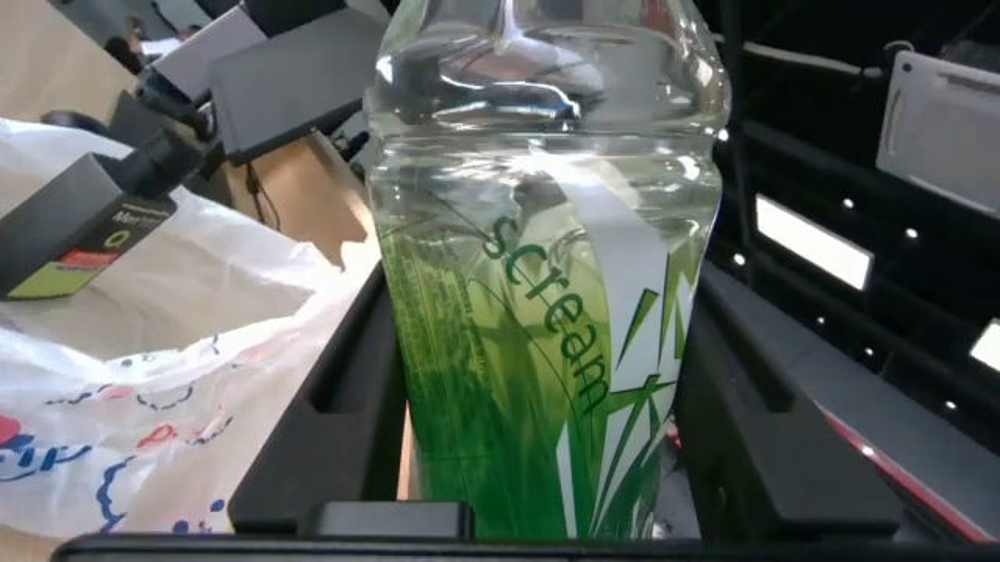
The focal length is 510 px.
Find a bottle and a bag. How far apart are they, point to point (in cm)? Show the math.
Bottle: at (571, 203), depth: about 7.6 cm
Bag: at (158, 364), depth: about 24.0 cm
Difference across the image: about 18.1 cm
Depth difference = 24.0 - 7.6 = 16.4 cm
Total distance = sqrt(difference across the image^2 + depth difference^2) = sqrt(18.1^2 + 16.4^2) = 24.4 cm
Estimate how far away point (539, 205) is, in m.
0.076
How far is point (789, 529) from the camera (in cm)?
6.2
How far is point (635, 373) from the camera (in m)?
0.085
